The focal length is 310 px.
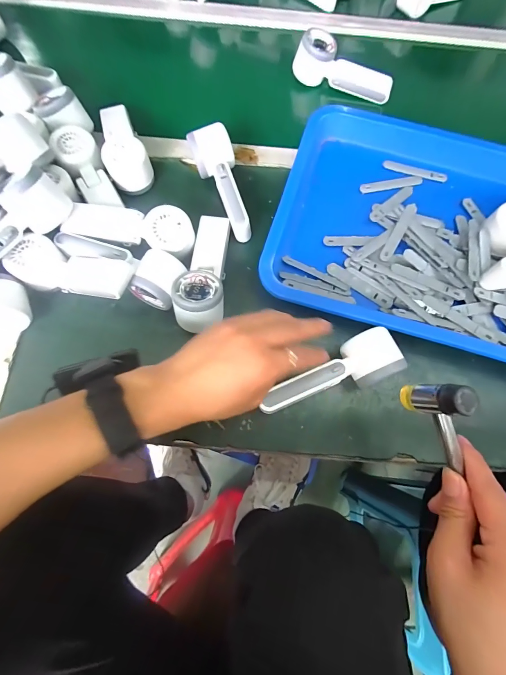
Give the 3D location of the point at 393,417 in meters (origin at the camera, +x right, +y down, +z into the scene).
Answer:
(0.164, 0.094, 0.367)

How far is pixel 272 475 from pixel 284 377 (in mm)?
340

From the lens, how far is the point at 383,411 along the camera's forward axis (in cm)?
36.8

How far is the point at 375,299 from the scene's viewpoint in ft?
1.334

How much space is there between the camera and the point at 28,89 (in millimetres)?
452

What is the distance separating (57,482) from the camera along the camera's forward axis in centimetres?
22.2

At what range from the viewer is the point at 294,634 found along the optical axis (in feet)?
0.920

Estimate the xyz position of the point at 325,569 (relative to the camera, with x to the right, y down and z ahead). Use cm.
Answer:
(6.8, 21.7, 29.4)

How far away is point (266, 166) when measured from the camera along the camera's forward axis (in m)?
0.485

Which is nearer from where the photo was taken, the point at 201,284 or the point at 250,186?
the point at 201,284

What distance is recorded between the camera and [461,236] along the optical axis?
0.437 m

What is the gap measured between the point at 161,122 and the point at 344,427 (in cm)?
131.6

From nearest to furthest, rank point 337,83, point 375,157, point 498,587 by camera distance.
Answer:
1. point 498,587
2. point 375,157
3. point 337,83

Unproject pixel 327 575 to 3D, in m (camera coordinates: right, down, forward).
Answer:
(0.070, 0.222, 0.292)

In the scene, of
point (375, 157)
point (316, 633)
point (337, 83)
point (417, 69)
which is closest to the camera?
point (316, 633)

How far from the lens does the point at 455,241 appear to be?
436 millimetres

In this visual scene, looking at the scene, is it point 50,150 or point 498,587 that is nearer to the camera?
point 498,587

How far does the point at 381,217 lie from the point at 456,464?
1.087ft

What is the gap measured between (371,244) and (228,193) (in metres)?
0.204

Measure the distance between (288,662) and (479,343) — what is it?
1.243 feet

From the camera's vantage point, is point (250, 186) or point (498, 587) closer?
point (498, 587)

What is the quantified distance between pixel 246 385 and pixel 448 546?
181 millimetres

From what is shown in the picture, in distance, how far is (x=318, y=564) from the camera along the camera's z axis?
295 mm
